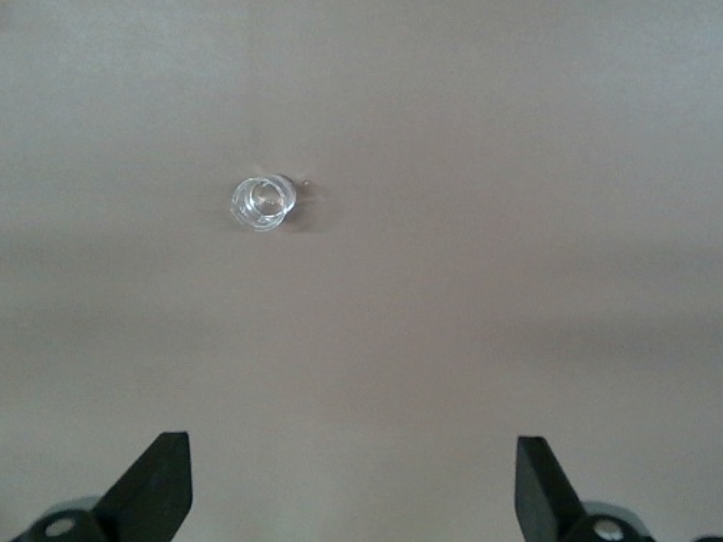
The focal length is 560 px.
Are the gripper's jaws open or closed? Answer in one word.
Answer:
Open
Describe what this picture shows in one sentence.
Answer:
A small clear glass-like cup sits on a plain greyish-beige surface, with the two black fingers of a gripper visible at the bottom edge.
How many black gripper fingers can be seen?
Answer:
Two fingers
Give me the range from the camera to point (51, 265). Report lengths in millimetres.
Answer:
598
